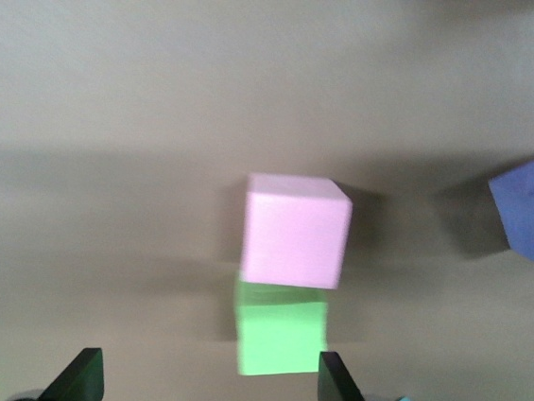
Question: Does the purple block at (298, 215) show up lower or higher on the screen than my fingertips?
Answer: In the image, the purple block at (298, 215) appears higher than the fingertips.

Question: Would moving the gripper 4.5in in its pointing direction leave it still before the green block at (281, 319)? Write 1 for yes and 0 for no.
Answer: 0

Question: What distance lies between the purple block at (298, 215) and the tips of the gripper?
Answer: Approximately 3.9in.

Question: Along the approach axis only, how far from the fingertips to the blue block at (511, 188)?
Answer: Still 3.4in.

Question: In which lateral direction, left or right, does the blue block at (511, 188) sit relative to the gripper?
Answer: Right for the blue block at (511, 188).

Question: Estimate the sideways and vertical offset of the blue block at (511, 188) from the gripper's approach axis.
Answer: Shift 7.7in right and 3.3in up.

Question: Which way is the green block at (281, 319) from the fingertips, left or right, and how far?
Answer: About 1.6in right.

